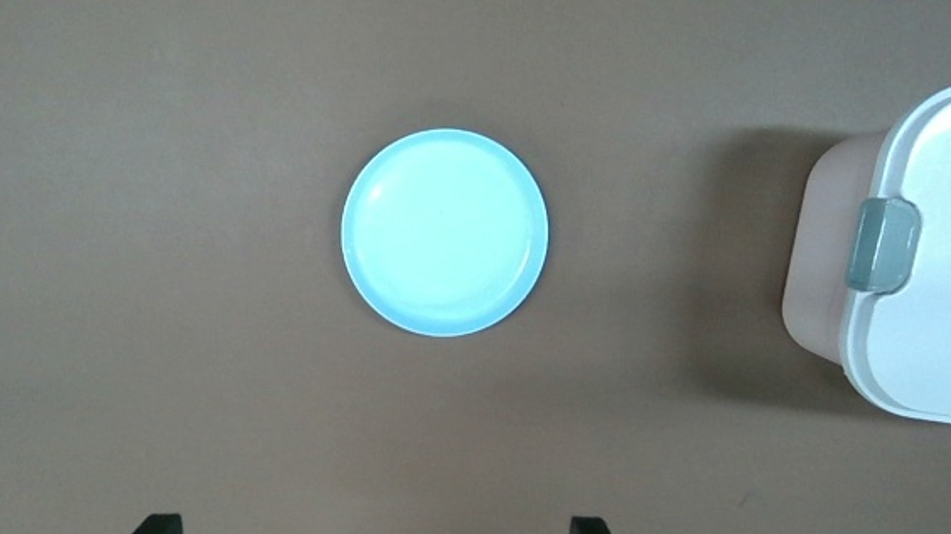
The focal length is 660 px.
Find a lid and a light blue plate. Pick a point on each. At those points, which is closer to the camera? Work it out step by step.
Lid: at (896, 329), depth ≈ 45.8 cm
Light blue plate: at (442, 231), depth ≈ 60.1 cm
Compare the depths: 45.8 < 60.1
Closer to the camera: lid
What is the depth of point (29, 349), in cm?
62.6
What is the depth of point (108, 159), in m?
0.60
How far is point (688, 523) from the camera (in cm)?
64.4
